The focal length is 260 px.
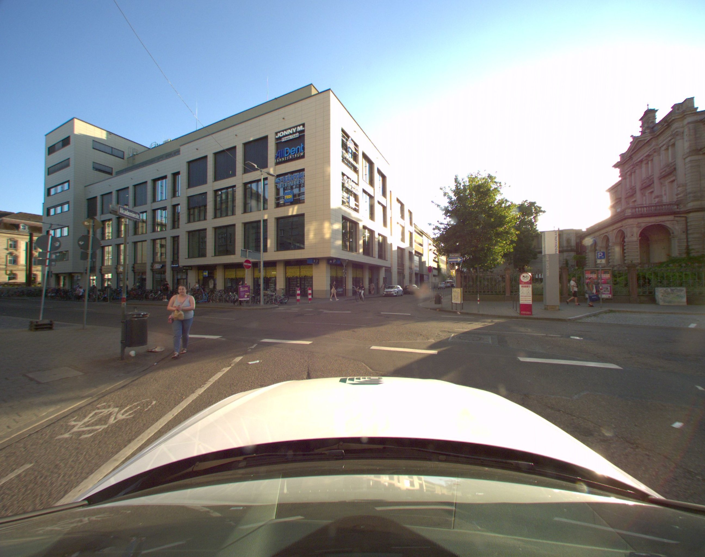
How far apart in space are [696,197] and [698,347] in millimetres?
31187

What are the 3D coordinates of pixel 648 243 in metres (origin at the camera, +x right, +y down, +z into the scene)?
(34.62, -3.91, 31.39)

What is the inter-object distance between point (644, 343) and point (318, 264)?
870 inches

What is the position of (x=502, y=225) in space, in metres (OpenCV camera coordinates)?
(10.82, -3.80, 19.65)

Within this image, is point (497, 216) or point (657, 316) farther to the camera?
point (497, 216)

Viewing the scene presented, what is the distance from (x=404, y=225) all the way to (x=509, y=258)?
28.9 metres

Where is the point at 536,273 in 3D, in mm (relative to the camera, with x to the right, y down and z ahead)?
(12684, -250, 18718)

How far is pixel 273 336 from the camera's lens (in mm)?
7851

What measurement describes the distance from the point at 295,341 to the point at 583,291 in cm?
1991

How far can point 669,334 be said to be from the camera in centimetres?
873

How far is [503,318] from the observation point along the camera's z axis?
508 inches

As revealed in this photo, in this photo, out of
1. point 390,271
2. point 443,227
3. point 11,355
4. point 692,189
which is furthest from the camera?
point 390,271

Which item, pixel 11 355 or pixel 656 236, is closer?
pixel 11 355

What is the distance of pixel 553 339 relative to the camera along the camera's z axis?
24.4ft

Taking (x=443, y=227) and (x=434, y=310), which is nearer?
(x=434, y=310)

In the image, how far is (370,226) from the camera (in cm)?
3219

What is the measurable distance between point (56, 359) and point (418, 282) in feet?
204

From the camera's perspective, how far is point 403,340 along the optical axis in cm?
703

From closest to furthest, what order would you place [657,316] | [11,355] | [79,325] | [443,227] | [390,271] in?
1. [11,355]
2. [79,325]
3. [657,316]
4. [443,227]
5. [390,271]

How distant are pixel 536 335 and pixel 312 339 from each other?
657cm

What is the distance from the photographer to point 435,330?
849cm

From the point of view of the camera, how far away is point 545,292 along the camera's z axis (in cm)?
1485

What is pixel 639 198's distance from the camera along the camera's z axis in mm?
32305
